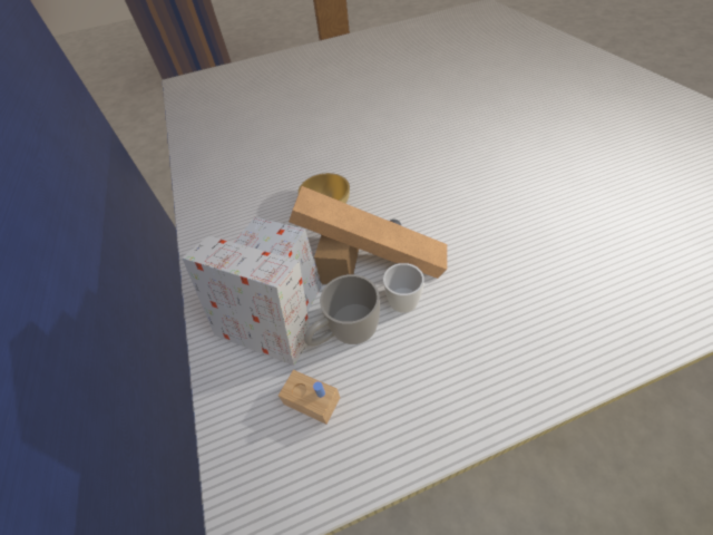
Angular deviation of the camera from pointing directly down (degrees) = 40
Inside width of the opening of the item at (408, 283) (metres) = 0.050
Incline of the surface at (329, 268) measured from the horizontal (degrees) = 90
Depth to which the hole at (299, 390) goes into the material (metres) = 0.004
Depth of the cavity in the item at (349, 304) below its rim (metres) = 0.060
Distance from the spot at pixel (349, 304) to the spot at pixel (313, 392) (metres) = 0.146
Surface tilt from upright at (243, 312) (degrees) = 10
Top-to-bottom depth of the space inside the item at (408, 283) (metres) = 0.047
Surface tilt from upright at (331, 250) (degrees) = 90
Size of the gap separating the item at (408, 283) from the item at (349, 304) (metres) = 0.014
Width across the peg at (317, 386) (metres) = 0.010
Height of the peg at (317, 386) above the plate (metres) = 0.022
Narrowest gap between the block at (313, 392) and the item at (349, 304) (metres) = 0.035
